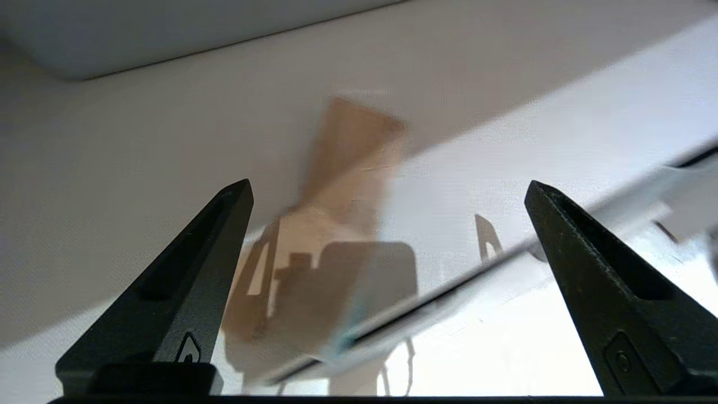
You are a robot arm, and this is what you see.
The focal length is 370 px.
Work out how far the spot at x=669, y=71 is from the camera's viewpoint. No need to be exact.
26 cm
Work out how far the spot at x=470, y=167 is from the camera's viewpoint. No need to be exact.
23 cm
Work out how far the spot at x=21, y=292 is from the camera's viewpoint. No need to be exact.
20 cm
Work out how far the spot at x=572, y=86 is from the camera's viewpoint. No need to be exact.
25 cm
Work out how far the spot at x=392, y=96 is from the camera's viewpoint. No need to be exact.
26 cm
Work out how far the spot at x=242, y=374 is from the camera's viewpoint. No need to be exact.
17 cm
